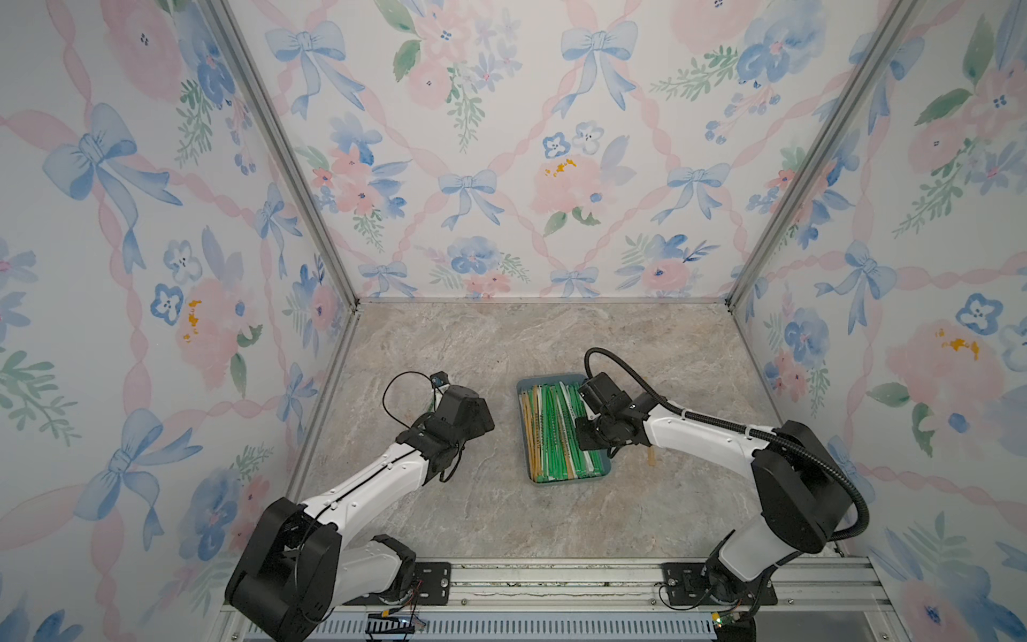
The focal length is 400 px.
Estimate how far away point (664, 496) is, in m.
0.867
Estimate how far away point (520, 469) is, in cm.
90.3
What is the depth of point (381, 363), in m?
1.090
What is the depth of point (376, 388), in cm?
103.9
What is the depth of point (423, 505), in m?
0.857
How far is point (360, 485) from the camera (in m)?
0.504
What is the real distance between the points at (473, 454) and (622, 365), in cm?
43.9
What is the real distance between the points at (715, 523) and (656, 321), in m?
0.567
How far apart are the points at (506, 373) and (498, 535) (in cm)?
40.1
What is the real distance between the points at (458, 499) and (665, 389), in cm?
57.9
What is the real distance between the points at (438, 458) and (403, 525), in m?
0.309
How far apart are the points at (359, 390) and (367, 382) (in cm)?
2.9
